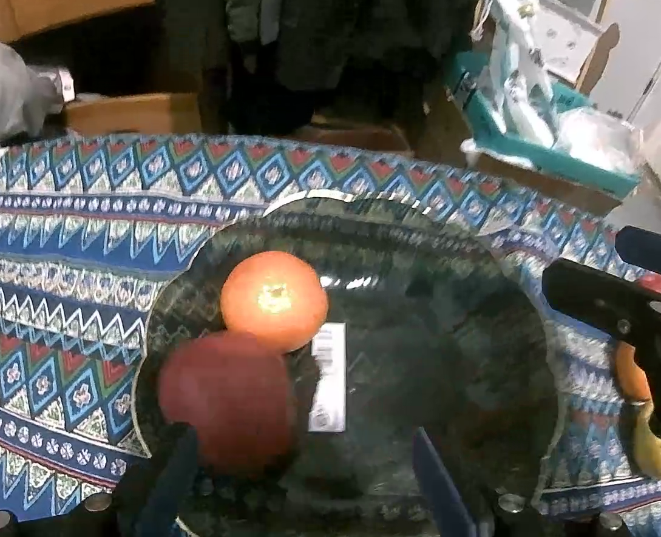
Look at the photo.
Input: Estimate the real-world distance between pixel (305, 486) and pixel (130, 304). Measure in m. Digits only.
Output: 0.177
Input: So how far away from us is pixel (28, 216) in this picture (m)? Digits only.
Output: 0.267
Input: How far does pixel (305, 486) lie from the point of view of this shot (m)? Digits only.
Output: 0.187
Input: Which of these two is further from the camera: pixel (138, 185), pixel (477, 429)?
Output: pixel (138, 185)
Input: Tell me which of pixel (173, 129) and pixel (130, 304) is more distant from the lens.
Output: pixel (173, 129)
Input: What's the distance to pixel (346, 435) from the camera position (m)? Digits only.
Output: 0.209
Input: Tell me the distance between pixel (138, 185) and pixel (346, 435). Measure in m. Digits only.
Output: 0.264
